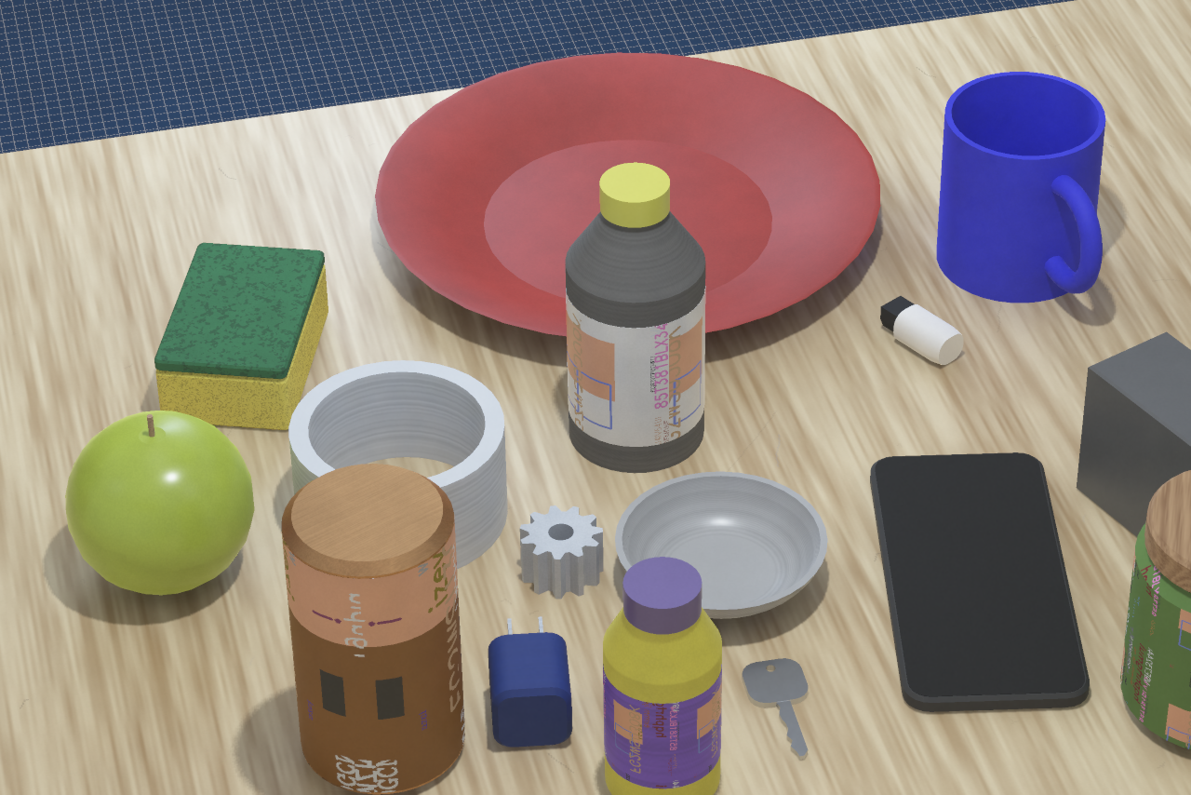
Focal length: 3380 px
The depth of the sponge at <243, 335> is 5 feet.
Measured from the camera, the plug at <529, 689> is 4 feet away.
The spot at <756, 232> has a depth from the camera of 5 feet.
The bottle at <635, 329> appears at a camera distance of 5 feet.
